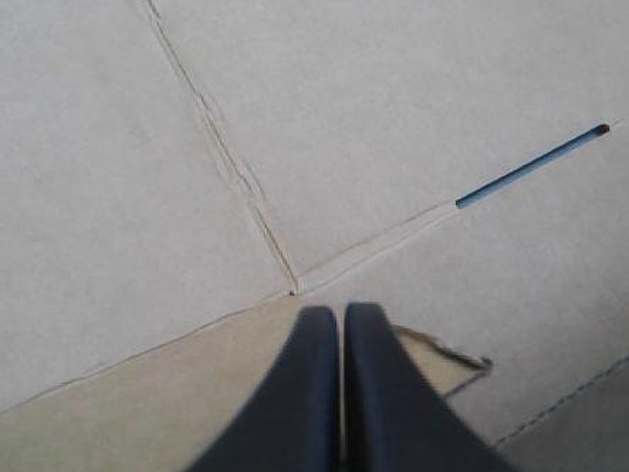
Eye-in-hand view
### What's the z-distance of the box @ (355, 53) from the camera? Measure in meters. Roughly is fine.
0.25 m

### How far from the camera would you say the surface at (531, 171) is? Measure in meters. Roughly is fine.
0.23 m

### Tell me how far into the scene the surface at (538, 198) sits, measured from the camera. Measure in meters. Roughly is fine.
0.23 m

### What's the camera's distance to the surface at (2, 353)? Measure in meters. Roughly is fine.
0.22 m

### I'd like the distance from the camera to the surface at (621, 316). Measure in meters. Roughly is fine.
0.22 m

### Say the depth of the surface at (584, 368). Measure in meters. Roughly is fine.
0.22 m

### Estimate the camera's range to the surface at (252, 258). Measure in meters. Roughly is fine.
0.23 m

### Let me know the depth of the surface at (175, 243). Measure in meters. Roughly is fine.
0.23 m

